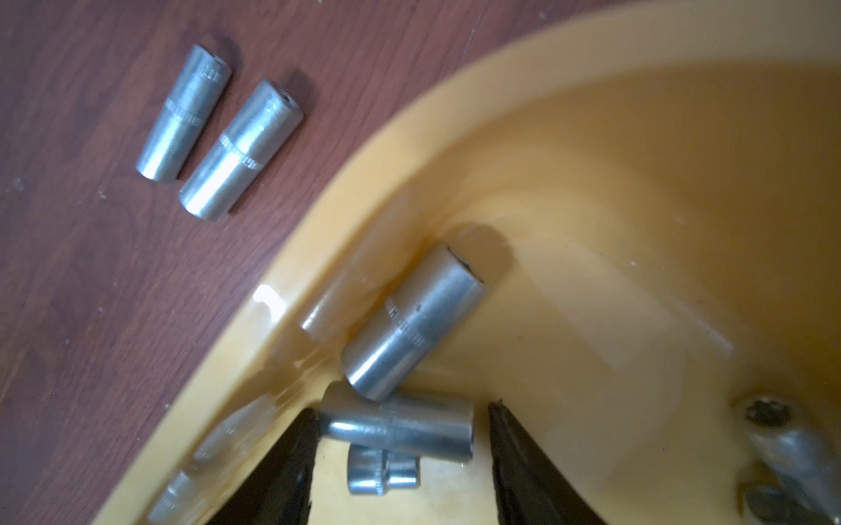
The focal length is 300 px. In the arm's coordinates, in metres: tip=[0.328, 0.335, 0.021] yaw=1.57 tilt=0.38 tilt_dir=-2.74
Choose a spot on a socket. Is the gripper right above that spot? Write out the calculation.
Socket: pixel (395, 432)
Going straight down, the gripper lands at: (411, 427)
Gap right in the image ≈ -0.004 m
Gap up in the image ≈ 0.003 m
Image right, in the arm's axes = (cos(yaw), sin(yaw)) = (cos(1.57), sin(1.57)) = (0.001, 1.000)
Image up, in the arm's axes = (-sin(yaw), cos(yaw)) = (-1.000, 0.001)
Move = gap right × image right + gap up × image up = -0.004 × (0.001, 1.000) + 0.003 × (-1.000, 0.001) = (-0.003, -0.004) m
Goal = tip + move = (0.328, 0.335) + (-0.003, -0.004) = (0.325, 0.331) m
Length of the move = √((-0.003)² + (-0.004)²) = 0.005 m
Lined up (within 0.02 m)? 0.005 < 0.02, so yes
